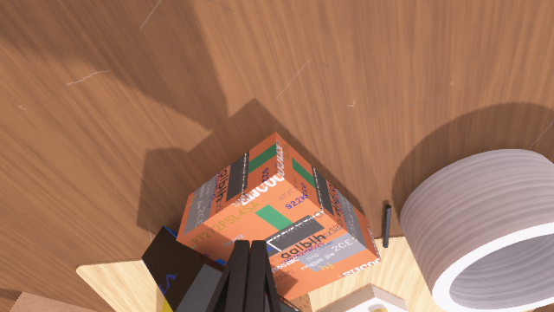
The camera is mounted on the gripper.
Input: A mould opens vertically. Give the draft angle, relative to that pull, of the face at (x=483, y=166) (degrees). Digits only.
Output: 0
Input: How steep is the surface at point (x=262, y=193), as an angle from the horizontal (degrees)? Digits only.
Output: 0
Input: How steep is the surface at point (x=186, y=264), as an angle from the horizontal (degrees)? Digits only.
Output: 90
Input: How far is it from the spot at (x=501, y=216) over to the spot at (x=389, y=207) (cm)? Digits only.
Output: 5.9
